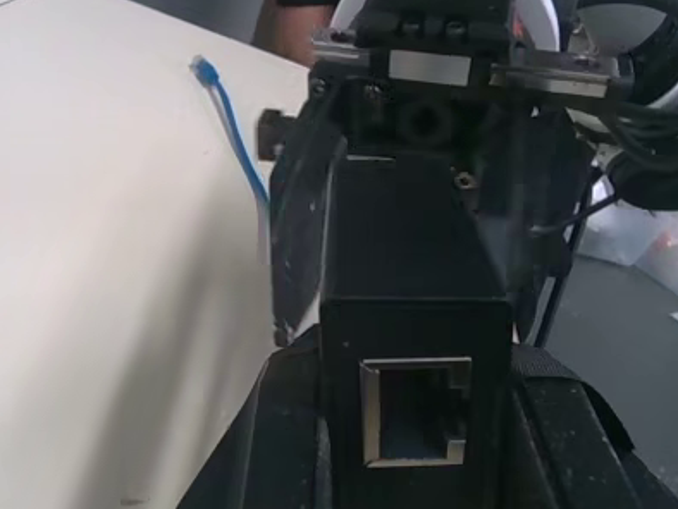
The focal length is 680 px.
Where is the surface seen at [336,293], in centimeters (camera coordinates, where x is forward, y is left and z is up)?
(7.3, 0.0, -0.4)

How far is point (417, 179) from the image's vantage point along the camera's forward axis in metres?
0.109

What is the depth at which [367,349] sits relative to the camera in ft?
0.235

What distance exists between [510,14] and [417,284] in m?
0.107

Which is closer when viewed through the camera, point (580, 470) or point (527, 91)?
point (580, 470)

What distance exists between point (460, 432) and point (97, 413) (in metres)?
0.183

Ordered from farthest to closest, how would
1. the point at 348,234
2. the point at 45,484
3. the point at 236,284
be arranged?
1. the point at 236,284
2. the point at 45,484
3. the point at 348,234

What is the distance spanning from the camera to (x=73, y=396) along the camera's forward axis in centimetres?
22.8

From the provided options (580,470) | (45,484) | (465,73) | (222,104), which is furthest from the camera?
(222,104)

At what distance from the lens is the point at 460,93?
0.161m

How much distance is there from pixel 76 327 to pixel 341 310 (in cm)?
20.9

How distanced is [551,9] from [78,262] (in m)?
0.207

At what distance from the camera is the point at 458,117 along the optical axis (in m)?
0.167

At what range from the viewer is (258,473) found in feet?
0.210

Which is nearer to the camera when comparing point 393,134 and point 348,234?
point 348,234

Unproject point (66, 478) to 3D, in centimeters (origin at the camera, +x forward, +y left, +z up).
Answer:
(20.2, 8.3, -6.8)

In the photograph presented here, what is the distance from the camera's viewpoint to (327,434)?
0.072 metres

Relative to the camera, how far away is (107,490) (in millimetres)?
203

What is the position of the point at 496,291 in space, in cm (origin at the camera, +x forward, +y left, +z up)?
(7.2, -1.7, -0.4)

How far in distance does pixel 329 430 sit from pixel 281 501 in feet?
0.045

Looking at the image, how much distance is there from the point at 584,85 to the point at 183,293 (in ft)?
0.625

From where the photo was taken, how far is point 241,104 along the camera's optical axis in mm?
482

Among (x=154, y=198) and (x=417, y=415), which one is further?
(x=154, y=198)
